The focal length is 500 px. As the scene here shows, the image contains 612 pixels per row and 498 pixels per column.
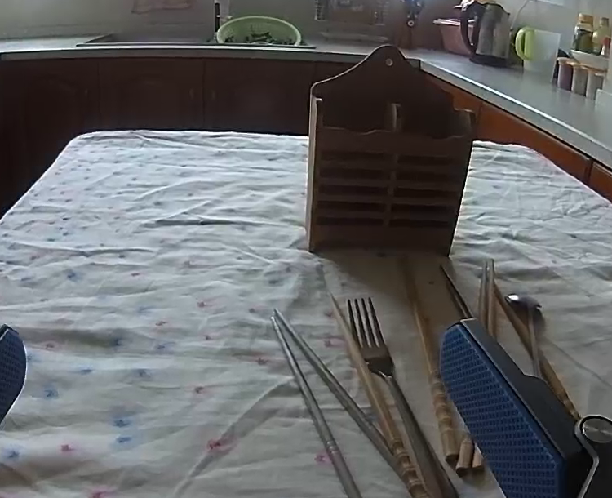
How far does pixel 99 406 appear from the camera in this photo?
26.8 cm

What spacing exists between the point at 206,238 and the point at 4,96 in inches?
55.60

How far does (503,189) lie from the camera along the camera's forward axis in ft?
2.133

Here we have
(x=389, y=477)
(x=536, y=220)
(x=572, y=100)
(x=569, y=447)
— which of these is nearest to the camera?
(x=569, y=447)

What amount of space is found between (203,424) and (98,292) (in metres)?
0.157

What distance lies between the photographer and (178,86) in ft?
4.927

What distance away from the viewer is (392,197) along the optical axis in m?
0.450

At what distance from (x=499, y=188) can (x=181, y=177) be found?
16.57 inches

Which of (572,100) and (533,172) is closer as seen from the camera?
(533,172)

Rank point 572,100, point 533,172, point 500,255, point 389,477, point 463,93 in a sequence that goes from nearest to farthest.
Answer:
point 389,477 → point 500,255 → point 533,172 → point 572,100 → point 463,93

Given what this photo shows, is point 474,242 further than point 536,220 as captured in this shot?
No

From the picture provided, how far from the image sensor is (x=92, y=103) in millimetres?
1485

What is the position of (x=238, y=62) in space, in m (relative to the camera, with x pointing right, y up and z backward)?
(-0.204, 0.581, -1.490)

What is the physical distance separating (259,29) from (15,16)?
1138 mm

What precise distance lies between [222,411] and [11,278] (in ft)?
0.728

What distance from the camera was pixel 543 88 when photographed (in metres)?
1.242

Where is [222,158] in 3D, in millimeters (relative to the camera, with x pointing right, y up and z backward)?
(-113, 122, -671)

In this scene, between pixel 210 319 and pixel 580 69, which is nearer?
pixel 210 319

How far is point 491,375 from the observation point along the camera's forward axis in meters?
0.094

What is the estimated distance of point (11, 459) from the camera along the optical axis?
8.62 inches

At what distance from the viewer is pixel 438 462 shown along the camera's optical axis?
0.260m

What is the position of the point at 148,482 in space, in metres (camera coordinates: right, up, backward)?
(-0.074, -0.122, -0.228)

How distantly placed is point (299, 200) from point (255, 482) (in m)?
0.370
